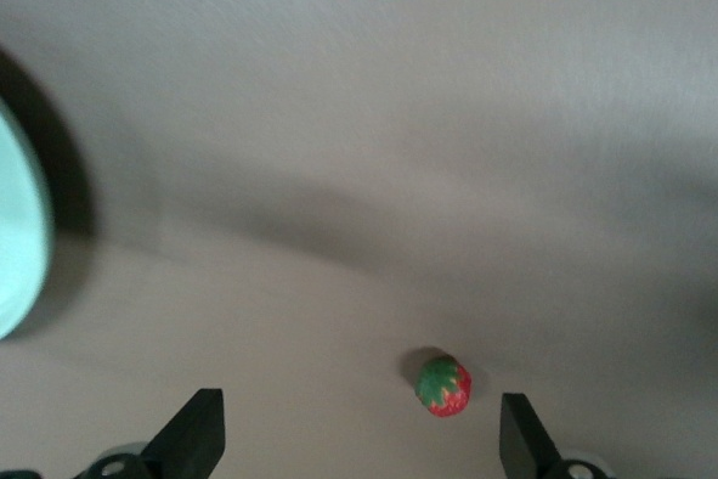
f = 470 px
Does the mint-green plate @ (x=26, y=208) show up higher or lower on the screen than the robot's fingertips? higher
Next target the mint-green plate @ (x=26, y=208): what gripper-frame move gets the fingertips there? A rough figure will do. left: 19 cm / up: 7 cm / forward: 9 cm
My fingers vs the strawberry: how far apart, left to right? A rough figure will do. right: 4 cm
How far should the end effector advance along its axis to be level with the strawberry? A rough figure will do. 10 cm
